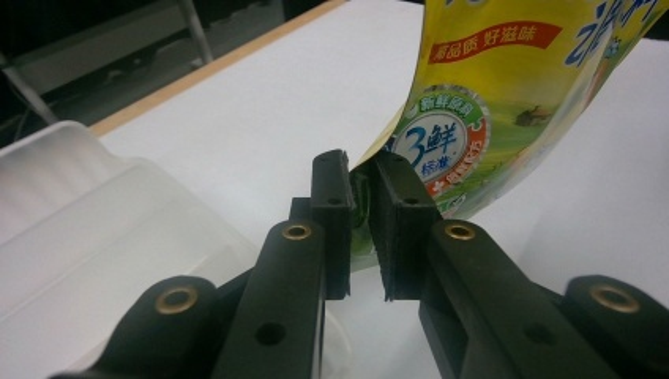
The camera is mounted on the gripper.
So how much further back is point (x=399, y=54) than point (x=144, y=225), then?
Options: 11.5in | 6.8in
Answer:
6.8in
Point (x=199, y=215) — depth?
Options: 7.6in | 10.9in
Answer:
10.9in
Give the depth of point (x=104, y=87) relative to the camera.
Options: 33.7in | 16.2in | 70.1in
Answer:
70.1in
